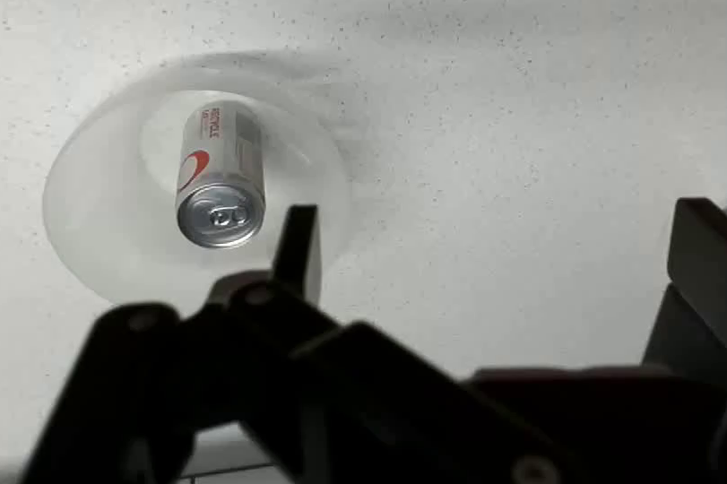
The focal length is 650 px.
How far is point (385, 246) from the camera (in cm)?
59.8
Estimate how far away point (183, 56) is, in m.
0.463
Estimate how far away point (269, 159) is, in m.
0.522
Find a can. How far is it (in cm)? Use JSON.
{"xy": [223, 167], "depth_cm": 41.2}
